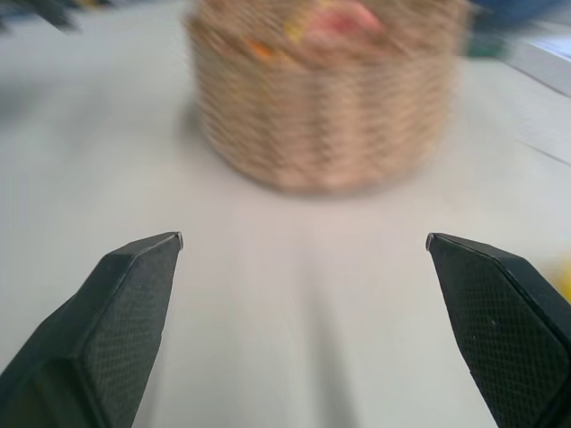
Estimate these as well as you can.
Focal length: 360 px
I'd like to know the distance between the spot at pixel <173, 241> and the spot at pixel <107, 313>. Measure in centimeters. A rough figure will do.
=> The spot at pixel <107, 313> lies at a distance from the spot at pixel <173, 241> of about 4 cm.
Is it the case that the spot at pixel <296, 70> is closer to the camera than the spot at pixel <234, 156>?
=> Yes.
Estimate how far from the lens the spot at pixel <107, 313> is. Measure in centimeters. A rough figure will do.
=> Seen from the camera, the spot at pixel <107, 313> lies at a depth of 6 cm.
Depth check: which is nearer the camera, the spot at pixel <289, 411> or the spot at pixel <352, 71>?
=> The nearer to the camera, of the spot at pixel <289, 411> and the spot at pixel <352, 71>, is the spot at pixel <289, 411>.
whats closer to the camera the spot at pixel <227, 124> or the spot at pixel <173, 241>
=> The nearer to the camera, of the spot at pixel <227, 124> and the spot at pixel <173, 241>, is the spot at pixel <173, 241>.
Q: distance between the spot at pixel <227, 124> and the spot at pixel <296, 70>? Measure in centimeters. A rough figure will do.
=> The segment joining the spot at pixel <227, 124> and the spot at pixel <296, 70> has a length of 7 cm.
